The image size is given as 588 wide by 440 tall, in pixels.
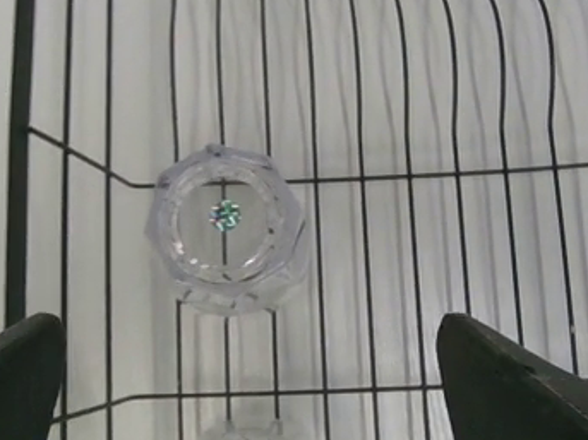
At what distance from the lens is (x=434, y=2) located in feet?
1.34

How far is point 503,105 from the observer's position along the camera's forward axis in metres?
0.39

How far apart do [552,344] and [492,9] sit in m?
0.20

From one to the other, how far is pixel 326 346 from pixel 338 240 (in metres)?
0.06

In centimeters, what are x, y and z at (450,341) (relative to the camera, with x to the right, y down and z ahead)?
(3.2, 2.5, 14.0)

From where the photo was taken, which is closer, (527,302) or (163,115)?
(527,302)

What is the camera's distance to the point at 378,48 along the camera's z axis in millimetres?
407

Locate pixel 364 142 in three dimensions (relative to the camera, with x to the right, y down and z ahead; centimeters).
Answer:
(4.1, -4.5, 39.8)

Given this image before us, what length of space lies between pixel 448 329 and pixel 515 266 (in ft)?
0.83

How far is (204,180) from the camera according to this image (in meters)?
0.29

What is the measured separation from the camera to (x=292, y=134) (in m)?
0.40

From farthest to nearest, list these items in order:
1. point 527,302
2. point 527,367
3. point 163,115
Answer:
1. point 163,115
2. point 527,302
3. point 527,367

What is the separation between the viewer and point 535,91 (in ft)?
1.30

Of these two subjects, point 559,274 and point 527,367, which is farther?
point 559,274

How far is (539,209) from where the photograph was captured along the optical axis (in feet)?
1.27

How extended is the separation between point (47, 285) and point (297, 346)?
153 millimetres

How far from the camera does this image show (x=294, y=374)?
1.237 feet

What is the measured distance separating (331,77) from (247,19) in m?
0.06

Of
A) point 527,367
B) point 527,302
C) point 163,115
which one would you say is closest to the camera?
point 527,367

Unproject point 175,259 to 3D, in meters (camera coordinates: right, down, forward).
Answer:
(-0.050, 0.017, 0.282)

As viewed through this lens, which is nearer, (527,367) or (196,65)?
(527,367)

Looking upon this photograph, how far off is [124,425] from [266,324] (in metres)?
0.10

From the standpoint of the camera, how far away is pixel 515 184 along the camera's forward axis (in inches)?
15.36
